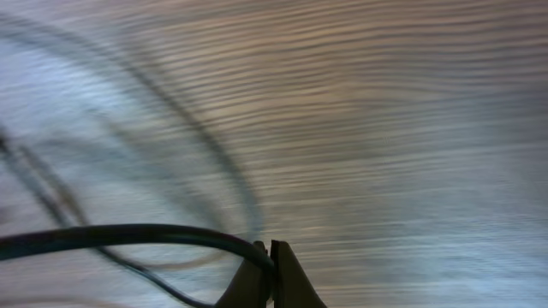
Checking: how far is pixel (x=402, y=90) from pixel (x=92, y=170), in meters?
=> approx 0.158 meters
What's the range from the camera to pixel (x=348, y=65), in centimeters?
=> Approximately 12.8 centimeters.
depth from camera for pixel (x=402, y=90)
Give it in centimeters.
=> The camera is 12.9 centimeters from pixel (x=402, y=90).
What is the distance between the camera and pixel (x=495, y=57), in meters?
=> Approximately 0.125 meters.
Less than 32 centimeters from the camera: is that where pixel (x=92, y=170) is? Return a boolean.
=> True
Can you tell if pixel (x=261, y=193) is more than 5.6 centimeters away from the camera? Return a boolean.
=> True
